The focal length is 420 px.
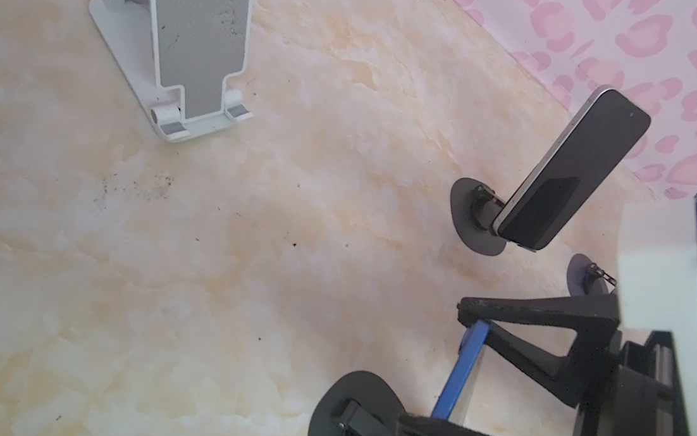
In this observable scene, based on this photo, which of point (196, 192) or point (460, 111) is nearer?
point (196, 192)

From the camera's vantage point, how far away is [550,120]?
60.6 centimetres

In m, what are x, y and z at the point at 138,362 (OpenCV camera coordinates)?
(-0.123, 0.080, 0.255)

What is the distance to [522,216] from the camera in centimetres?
38.1

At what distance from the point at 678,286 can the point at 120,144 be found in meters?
0.31

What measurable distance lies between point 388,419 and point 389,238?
0.14m

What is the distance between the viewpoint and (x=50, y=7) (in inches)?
12.12

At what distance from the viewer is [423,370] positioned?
350 millimetres

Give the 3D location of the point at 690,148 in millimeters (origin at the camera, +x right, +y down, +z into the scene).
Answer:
(560, -106, 665)

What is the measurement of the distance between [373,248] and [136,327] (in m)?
0.19

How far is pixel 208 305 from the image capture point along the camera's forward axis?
0.938ft

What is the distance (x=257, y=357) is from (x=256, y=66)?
0.23 meters

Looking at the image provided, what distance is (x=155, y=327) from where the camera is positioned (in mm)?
266

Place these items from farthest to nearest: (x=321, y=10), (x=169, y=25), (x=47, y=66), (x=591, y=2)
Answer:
(x=591, y=2), (x=321, y=10), (x=47, y=66), (x=169, y=25)

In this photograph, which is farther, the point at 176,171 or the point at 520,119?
the point at 520,119

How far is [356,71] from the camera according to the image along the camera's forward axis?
43.6 centimetres

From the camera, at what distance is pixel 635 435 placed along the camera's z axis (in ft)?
0.47

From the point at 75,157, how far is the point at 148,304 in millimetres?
97

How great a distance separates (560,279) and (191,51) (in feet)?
1.45

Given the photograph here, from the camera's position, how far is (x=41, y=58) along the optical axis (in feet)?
0.96

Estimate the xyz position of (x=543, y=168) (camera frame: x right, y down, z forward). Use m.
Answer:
(0.168, -0.039, 0.357)

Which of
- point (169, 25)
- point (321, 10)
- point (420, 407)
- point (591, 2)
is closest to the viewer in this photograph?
point (169, 25)

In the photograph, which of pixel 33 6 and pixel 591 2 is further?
pixel 591 2
